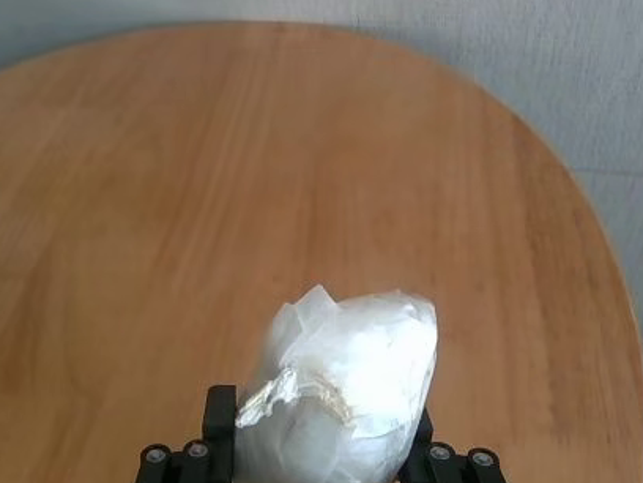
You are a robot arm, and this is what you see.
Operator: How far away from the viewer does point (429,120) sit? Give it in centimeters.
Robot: About 38.5 cm from the camera.
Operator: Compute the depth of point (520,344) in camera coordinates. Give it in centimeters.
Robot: Roughly 27.2 cm from the viewpoint.
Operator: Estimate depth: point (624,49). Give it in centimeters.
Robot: About 42.3 cm from the camera.
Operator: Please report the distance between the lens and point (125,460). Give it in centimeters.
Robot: Approximately 26.2 cm.
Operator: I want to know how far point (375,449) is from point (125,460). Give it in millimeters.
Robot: Roughly 165 mm.
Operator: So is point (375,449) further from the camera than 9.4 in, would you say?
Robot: nope
